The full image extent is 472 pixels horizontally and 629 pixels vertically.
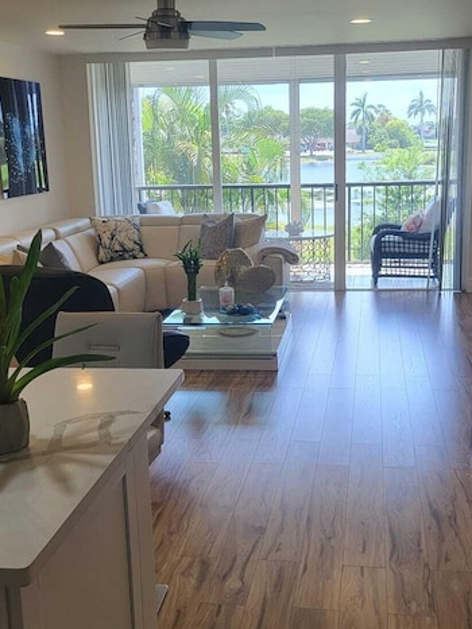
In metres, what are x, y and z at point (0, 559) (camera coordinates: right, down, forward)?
(-0.34, 0.35, 1.13)

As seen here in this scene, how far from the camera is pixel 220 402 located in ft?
14.9

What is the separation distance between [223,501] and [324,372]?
6.18 ft

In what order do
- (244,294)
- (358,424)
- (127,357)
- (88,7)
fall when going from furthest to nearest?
(244,294) → (88,7) → (358,424) → (127,357)

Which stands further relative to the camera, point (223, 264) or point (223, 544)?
point (223, 264)

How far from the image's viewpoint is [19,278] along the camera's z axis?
5.06 ft

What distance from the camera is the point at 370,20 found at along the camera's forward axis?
5.81m

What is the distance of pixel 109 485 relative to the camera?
153cm

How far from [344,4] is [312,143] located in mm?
2578

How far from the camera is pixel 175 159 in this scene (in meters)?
7.91

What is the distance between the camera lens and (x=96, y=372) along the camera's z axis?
81.4 inches

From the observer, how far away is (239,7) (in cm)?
511

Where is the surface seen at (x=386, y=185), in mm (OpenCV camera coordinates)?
(1524, -1312, 7861)

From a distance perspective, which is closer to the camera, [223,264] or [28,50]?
[223,264]

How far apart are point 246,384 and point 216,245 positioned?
2192 millimetres

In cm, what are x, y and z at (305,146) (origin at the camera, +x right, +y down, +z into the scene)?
(68, -165, 763)

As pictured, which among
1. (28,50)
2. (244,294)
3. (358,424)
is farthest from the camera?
(28,50)

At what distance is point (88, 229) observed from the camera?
23.3ft

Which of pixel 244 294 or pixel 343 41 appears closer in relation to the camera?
pixel 244 294

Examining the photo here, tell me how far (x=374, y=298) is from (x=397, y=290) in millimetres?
434

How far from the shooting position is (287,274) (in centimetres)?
662

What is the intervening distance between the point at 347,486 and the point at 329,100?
16.3 ft

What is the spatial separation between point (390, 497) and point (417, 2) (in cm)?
333
